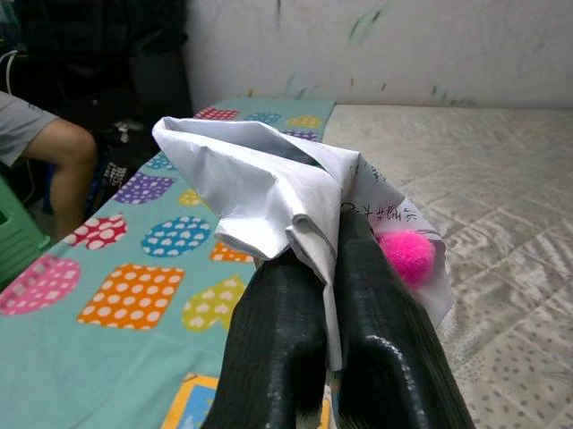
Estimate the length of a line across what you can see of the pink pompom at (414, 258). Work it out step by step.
Actual size ~ 1.6 cm
Edges: (396, 231), (428, 278)
Size in pixels = sqrt((428 - 396)**2 + (278 - 231)**2) = 57 px
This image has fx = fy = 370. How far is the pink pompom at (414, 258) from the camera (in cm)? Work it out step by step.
Depth = focal length * actual size / size in pixels = 370 * 1.6 / 57 = 10.4 cm
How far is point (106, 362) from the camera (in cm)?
47.6
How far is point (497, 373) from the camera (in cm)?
44.7
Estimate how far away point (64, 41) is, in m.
1.06
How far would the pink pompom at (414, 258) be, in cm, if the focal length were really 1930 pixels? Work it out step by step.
Depth = focal length * actual size / size in pixels = 1930 * 1.6 / 57 = 54.2 cm
